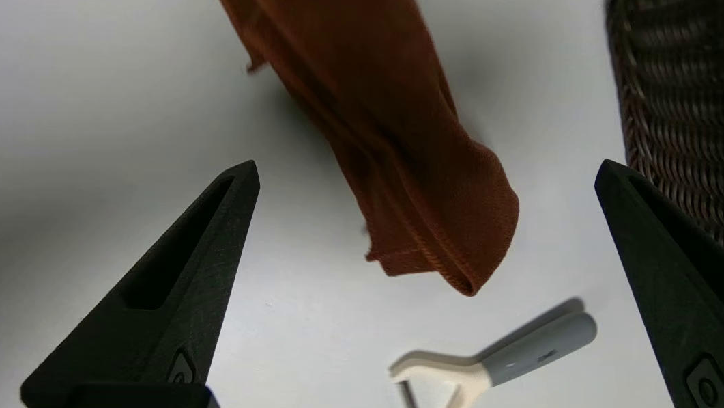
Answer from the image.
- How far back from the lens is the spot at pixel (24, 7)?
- 7.7 in
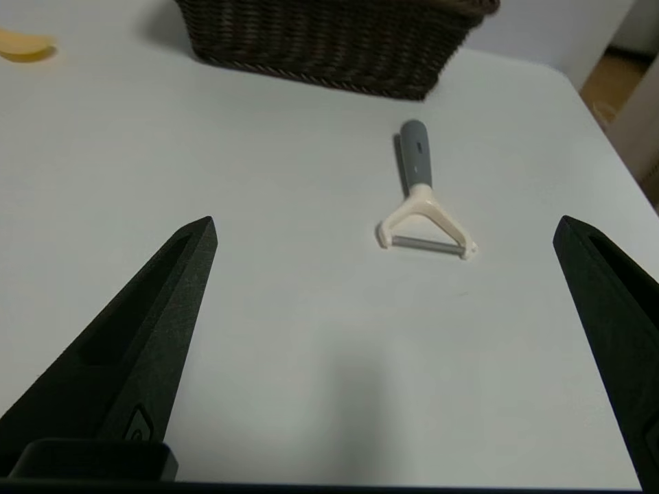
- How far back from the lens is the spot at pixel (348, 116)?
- 16.2 in
